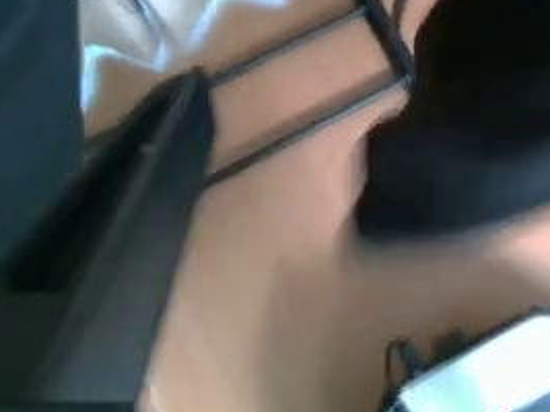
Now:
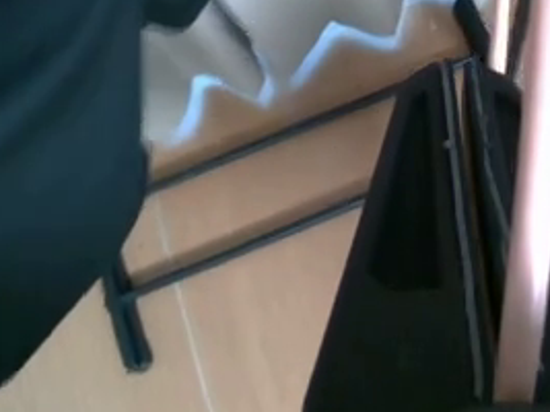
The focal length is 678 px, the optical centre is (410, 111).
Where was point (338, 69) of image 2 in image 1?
[230, 29]
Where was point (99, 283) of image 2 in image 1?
hidden
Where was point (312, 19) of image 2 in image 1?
out of view
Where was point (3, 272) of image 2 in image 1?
out of view
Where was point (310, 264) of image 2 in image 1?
[223, 217]
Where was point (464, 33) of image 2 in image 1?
out of view
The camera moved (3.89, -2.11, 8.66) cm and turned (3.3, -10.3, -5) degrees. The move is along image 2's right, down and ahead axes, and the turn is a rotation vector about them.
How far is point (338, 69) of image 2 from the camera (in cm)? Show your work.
Same point in image 1: (230, 29)
Lens distortion: small
Corrected for the turn = (230, 29) rotated by (-3.3, 10.3, 5) degrees = (362, 61)
Disparity in x = 362 - 338 = 24 px
Pixels from centre = 362 - 410 = -48 px
Depth = (focal length * move right - pixels from centre * move ahead) / disparity = (678 * 3.89 - (-48) * 8.66) / 24 = (2637.42 - (-415.68)) / 24 = 3053.1 / 24 = 127.2 cm
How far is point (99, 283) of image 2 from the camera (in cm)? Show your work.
Same point in image 1: hidden, so can't triangulate
Depth: about 120.1 cm
